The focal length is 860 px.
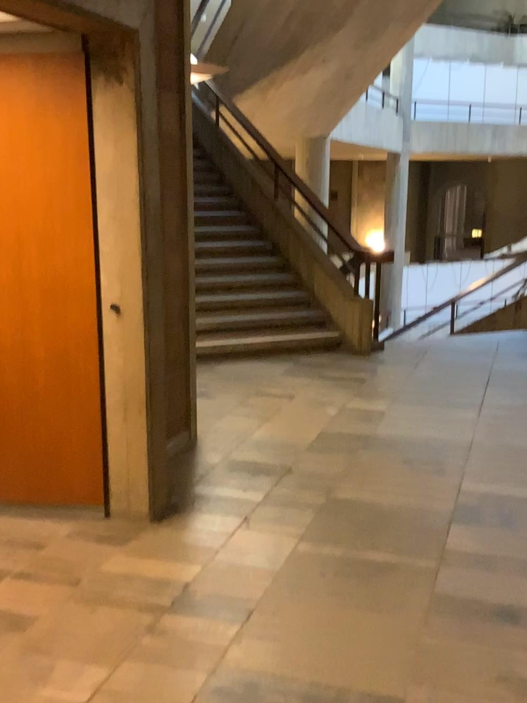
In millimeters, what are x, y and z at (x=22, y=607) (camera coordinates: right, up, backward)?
(-892, -947, -3134)

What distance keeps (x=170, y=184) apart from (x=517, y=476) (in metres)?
2.39

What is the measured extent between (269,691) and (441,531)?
1482mm

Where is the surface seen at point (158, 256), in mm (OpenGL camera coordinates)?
(-461, 416, -3763)

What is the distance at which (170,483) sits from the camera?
13.1 ft

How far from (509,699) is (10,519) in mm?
2368

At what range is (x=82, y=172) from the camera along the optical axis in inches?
143

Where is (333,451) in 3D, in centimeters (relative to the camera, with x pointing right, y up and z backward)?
(41, -58, -496)

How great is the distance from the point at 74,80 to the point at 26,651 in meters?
2.24

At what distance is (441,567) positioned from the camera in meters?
3.48

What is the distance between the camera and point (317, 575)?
341 centimetres

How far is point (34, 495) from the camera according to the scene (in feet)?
12.9

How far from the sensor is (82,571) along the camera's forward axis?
11.3 ft

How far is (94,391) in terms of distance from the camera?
377 cm

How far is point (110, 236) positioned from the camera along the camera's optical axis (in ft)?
12.0

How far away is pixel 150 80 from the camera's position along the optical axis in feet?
12.0
